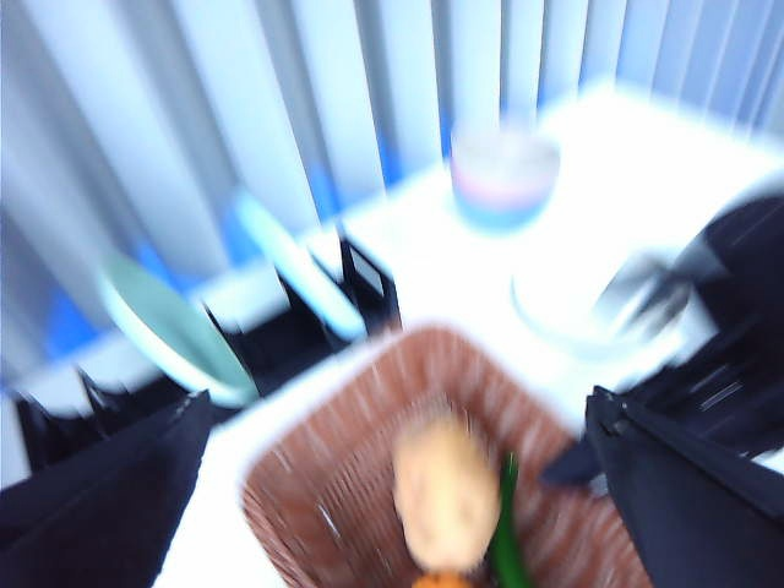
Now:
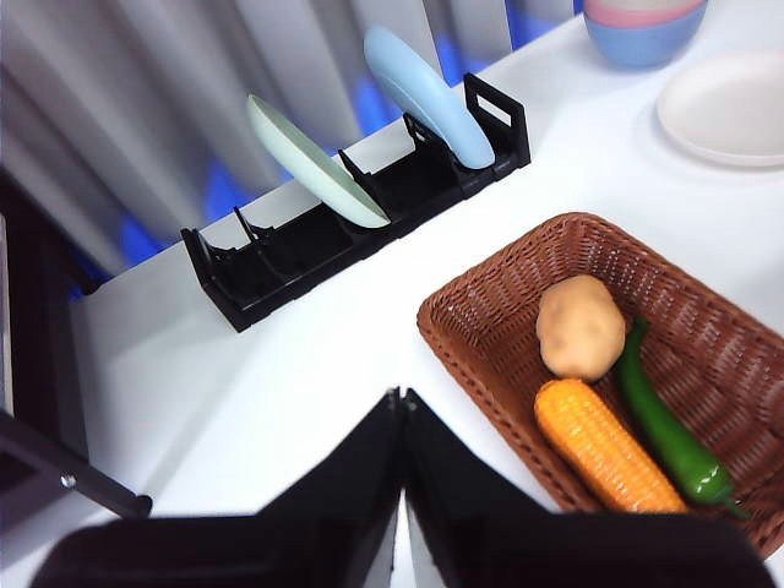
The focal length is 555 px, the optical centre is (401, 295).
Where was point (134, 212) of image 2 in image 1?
out of view
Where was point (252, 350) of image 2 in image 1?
hidden
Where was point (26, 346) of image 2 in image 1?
out of view
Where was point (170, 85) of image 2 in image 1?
[12, 225]
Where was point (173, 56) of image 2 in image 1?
[18, 199]
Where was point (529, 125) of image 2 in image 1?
[398, 279]
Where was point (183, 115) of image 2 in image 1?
[25, 254]
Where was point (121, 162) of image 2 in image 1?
out of view
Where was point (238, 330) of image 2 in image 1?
hidden
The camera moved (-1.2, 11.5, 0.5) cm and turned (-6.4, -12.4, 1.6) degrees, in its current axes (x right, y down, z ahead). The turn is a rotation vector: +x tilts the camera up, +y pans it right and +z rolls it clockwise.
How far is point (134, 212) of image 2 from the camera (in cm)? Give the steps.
Same point in image 1: out of view, so can't triangulate
Depth ≈ 75.5 cm
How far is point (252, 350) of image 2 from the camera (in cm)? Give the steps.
Same point in image 1: hidden, so can't triangulate
Depth ≈ 61.1 cm
